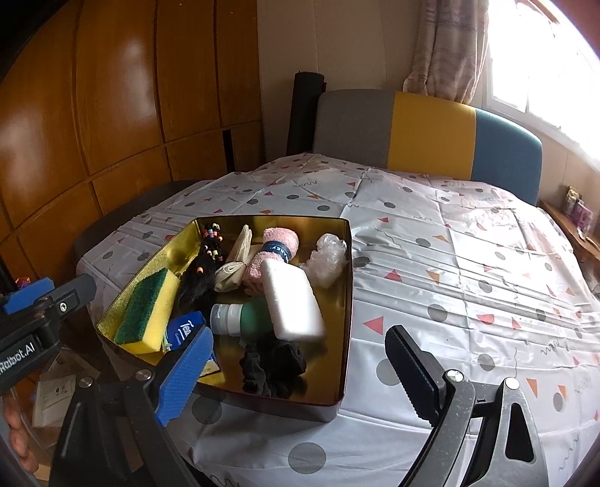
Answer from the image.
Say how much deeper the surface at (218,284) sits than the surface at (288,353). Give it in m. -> 0.113
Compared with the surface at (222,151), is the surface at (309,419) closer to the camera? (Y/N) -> Y
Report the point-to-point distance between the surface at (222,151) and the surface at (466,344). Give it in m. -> 1.342
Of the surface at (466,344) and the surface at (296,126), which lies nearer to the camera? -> surface at (466,344)
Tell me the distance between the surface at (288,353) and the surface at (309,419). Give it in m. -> 0.063
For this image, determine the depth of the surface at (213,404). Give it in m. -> 0.179
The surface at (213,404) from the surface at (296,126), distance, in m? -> 1.248
